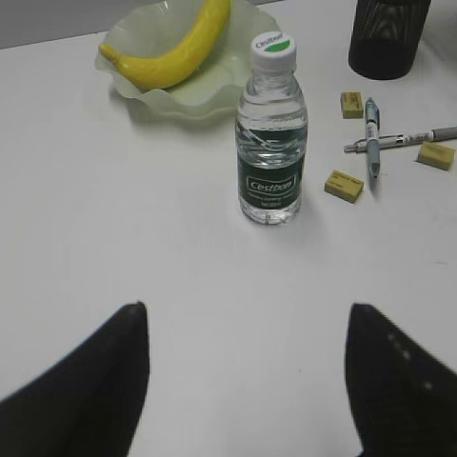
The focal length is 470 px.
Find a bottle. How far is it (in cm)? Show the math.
Position in the image: (271, 111)
Edge pixels: (235, 128), (307, 128)
Apparent span = 307 - 235 = 72 px
True span: about 5.5 cm
Depth = focal length * true span / apparent span = 470 * 5.5 / 72 = 35.9 cm
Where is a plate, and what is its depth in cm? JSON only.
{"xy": [153, 28], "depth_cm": 59.8}
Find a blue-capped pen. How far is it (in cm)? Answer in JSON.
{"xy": [371, 111], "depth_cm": 50.6}
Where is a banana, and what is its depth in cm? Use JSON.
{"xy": [162, 71], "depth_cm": 54.5}
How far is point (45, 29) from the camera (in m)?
0.644
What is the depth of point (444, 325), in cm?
36.7
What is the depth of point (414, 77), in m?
0.564
